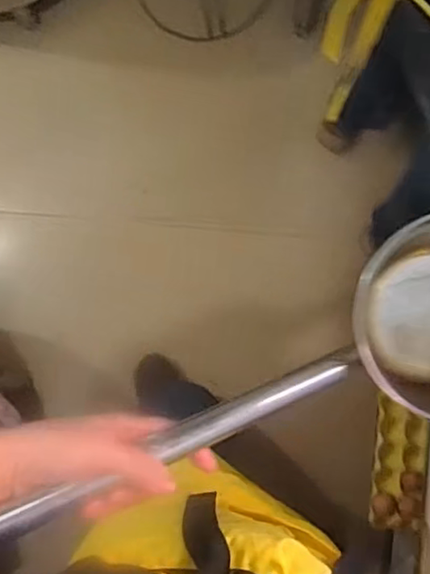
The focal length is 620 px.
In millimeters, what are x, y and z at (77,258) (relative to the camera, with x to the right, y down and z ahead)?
(-389, -67, 1809)

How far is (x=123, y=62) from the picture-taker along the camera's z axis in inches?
69.05

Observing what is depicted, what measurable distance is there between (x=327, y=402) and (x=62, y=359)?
0.675m

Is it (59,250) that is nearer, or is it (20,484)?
(20,484)

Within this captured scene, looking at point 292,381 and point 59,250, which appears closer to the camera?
point 292,381

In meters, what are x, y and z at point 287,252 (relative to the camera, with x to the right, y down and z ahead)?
(0.199, -0.082, 1.700)

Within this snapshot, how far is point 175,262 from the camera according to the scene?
1783 millimetres

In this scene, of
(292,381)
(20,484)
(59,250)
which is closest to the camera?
(20,484)

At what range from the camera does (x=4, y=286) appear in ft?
5.875

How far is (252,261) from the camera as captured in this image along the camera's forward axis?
5.692ft

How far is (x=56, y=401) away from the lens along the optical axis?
1531mm

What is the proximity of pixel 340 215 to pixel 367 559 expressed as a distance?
861 mm

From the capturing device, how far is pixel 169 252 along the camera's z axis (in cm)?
178.6

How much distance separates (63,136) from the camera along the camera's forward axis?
1.792m

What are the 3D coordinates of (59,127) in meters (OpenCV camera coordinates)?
(-0.422, -0.417, 1.788)

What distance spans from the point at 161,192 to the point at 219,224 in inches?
7.22

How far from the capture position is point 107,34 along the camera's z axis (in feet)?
5.740

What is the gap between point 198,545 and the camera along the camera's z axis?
48.0 cm

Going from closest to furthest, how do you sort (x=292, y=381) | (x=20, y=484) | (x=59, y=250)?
(x=20, y=484)
(x=292, y=381)
(x=59, y=250)

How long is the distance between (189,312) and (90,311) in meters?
0.288

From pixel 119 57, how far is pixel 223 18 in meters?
0.293

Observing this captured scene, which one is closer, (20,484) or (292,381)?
(20,484)

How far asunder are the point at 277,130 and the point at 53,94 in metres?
0.615
